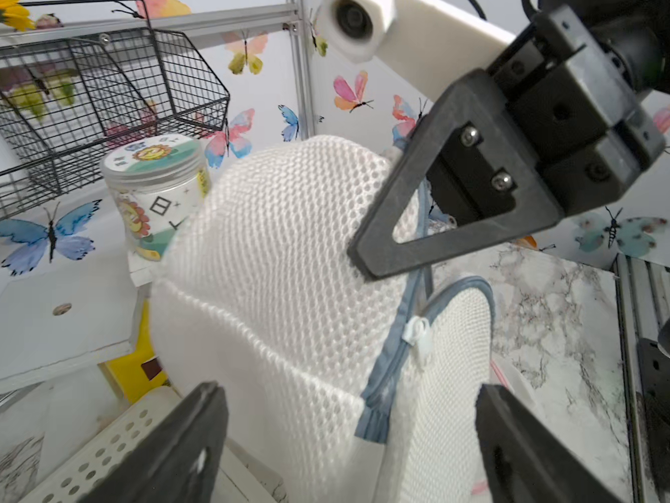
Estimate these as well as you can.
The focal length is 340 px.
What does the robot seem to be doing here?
It seems to be handling a white textured fabric item with grey trim, perhaps a mesh bag.
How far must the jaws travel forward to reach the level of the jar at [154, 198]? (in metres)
Roughly 0.196 meters.
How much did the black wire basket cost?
The photo can't show its price.
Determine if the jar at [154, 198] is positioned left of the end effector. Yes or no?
Yes.
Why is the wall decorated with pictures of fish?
They're actually butterflies, not fish.
